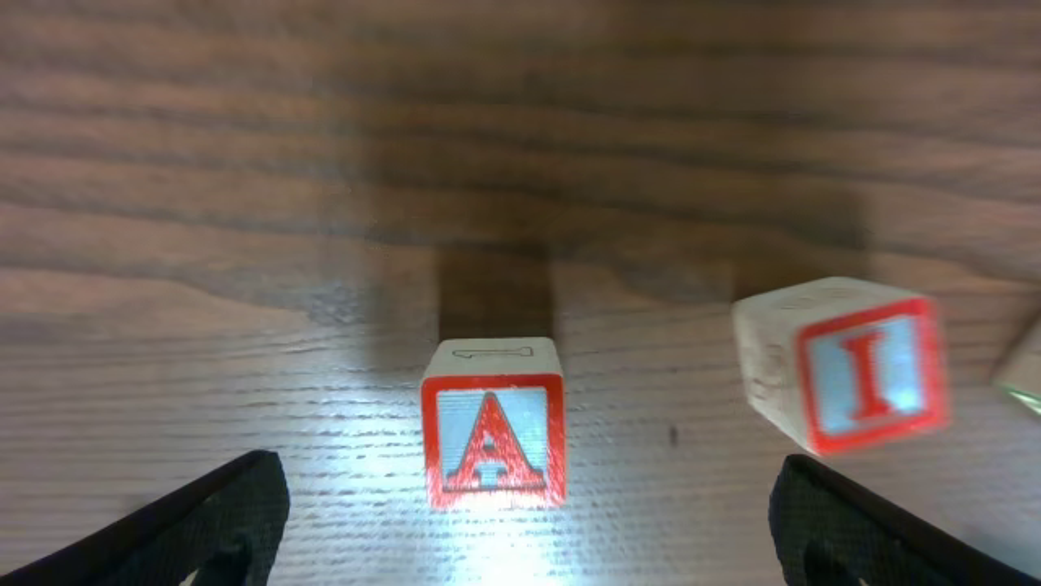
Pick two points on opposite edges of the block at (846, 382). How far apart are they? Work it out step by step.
True size ≈ 4.0 cm
Opposite edges: (826, 279), (860, 447)
Size in pixels = sqrt((860 - 826)^2 + (447 - 279)^2) = 171 px
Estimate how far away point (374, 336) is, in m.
0.136
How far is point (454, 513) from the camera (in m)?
0.145
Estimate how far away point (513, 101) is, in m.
0.128
